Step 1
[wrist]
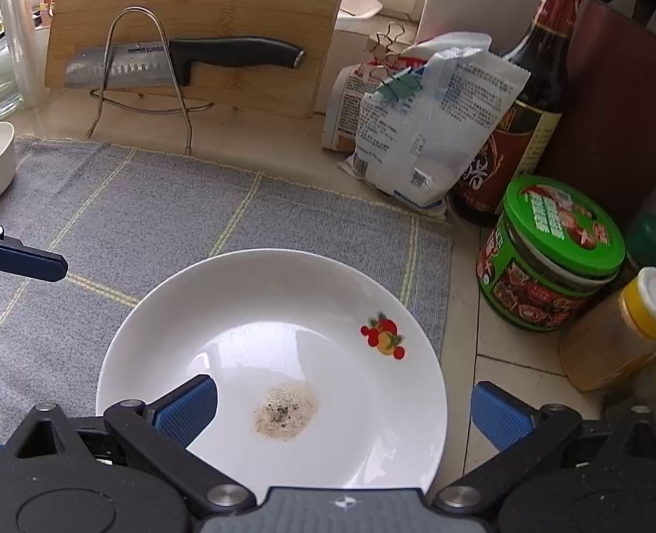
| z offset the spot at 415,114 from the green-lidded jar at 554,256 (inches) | 2.9 |
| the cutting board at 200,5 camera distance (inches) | 11.7 |
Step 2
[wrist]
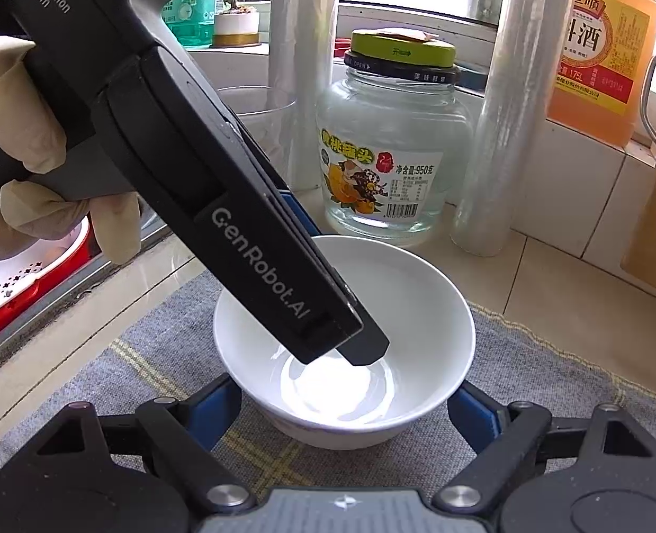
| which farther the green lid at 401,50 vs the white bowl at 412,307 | green lid |
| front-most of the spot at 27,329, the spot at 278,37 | spot at 27,329 |
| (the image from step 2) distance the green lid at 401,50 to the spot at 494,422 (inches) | 8.4 |
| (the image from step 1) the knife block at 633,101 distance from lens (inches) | 8.4 |
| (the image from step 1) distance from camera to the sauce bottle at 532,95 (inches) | 9.5 |
